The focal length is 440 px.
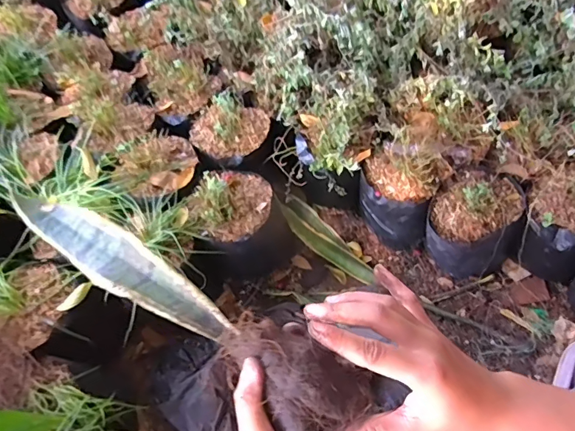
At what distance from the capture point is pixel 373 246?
853 mm

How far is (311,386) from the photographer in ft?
0.910

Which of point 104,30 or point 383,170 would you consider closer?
point 383,170

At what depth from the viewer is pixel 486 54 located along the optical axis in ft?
2.404

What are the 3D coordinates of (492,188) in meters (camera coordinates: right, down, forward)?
(0.352, -0.047, 0.701)

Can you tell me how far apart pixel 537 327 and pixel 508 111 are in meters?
0.396

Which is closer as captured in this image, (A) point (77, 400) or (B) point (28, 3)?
(A) point (77, 400)

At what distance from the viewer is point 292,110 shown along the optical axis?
81.4 centimetres

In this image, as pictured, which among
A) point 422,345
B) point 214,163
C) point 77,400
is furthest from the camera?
point 214,163

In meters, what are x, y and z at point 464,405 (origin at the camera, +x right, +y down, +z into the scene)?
(0.115, 0.123, 0.260)

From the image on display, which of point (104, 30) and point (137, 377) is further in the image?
point (104, 30)

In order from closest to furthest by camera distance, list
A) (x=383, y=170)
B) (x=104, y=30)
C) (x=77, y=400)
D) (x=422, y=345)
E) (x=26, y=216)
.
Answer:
1. (x=422, y=345)
2. (x=26, y=216)
3. (x=77, y=400)
4. (x=383, y=170)
5. (x=104, y=30)

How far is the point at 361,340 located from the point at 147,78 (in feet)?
2.994

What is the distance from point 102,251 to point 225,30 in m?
0.680

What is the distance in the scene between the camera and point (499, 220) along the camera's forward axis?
2.192ft

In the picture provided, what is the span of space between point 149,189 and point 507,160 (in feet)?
2.036

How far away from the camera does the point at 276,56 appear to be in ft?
2.653

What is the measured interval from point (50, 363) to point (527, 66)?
0.912m

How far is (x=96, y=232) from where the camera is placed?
0.388 m

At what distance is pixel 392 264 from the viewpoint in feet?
2.723

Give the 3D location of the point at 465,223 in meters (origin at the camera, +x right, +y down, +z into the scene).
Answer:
(0.292, 0.013, 0.675)

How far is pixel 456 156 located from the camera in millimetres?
761

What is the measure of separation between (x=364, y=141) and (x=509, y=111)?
28.0cm
